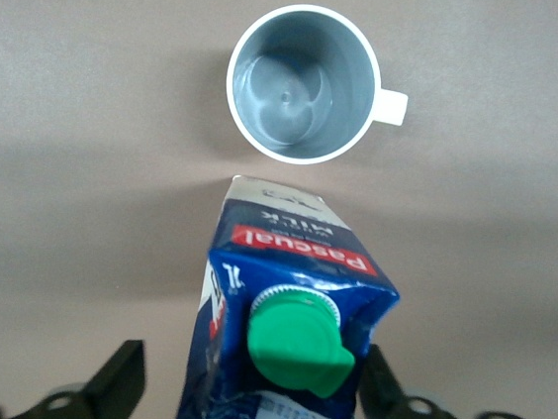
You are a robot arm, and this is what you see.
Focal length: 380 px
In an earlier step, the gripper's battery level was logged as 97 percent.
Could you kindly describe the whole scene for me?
A white mug with a handle sits on a plain beige surface, seen from above. Below it is a blue Pascual milk carton with a green cap and a red label. Two black gripper fingers show at the bottom edge of the photo.
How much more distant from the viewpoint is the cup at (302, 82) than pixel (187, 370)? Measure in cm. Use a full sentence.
The range offset of the cup at (302, 82) beyond pixel (187, 370) is 14.3cm.
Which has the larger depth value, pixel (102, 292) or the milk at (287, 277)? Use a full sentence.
Comparing pixel (102, 292) with the milk at (287, 277), the object at greater depth is pixel (102, 292).
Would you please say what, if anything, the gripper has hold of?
Nothing gripped; its jaws look open around the carton.
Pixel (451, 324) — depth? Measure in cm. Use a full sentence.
The estimated depth of pixel (451, 324) from the camera is 35.7cm.
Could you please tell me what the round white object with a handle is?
It is a white mug seen from above.
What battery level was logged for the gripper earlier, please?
97 percent
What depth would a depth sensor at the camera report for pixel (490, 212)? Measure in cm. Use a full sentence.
Pixel (490, 212) is at a depth of 33.5cm.
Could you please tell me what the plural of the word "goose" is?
The plural of "goose" is "geese".
